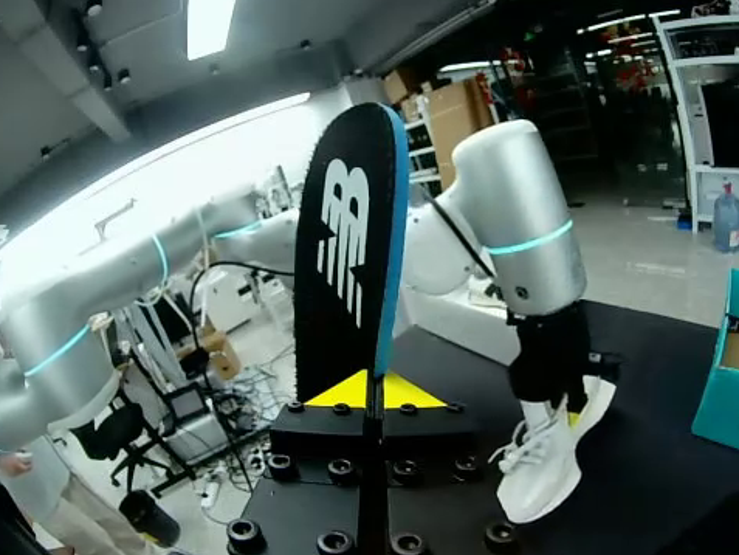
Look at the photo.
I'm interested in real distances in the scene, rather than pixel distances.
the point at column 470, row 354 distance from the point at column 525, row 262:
52cm
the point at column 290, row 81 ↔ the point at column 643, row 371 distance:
536cm
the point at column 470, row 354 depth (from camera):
76cm
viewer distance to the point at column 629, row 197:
278cm
